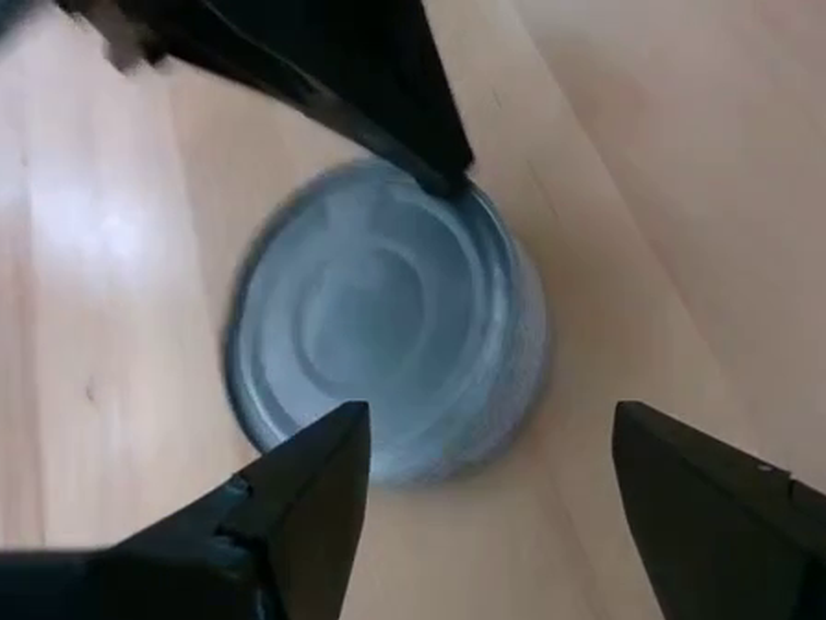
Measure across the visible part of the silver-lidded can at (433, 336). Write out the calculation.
Real size ≈ 8.9 cm
Endpoints: (240, 283), (544, 367)
Size in pixels = sqrt((544 - 240)^2 + (367 - 283)^2) = 315 px
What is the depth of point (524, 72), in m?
0.18
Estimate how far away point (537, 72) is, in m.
0.18
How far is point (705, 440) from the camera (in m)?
0.09
